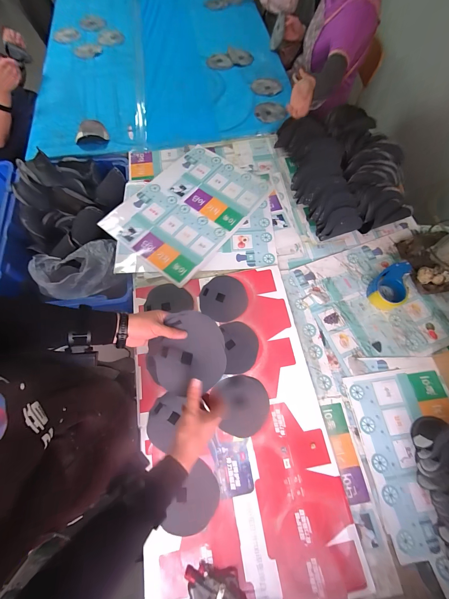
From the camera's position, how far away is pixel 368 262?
2.807ft

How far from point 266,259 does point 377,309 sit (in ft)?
1.257

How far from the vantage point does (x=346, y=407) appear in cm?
67.1

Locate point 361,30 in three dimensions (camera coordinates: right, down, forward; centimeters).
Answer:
(63.0, -123.6, 114.3)

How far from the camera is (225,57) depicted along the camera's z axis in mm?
1360

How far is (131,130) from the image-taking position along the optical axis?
110.7cm

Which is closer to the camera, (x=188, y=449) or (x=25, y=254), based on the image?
(x=188, y=449)

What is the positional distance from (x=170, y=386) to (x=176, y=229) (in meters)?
0.573

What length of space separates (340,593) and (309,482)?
0.659ft

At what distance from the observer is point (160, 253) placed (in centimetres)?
83.5

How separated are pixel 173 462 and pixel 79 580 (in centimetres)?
16.5

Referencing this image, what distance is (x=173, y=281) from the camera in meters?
0.802

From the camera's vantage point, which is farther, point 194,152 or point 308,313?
point 194,152

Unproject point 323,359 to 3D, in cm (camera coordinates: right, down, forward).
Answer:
(28.4, 17.1, 71.4)

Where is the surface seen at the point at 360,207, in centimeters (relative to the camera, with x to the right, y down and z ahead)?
(45.7, -31.1, 83.8)

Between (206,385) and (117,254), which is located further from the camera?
(117,254)

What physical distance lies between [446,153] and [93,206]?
2.166 meters

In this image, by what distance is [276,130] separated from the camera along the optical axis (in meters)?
1.103

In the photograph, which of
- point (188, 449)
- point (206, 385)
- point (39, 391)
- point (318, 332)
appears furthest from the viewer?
point (318, 332)

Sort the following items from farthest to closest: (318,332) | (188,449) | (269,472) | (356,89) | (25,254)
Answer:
(356,89) → (25,254) → (318,332) → (269,472) → (188,449)

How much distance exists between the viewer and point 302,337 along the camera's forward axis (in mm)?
731

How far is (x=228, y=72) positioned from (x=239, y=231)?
42.55 inches

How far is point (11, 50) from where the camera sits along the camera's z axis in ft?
3.952
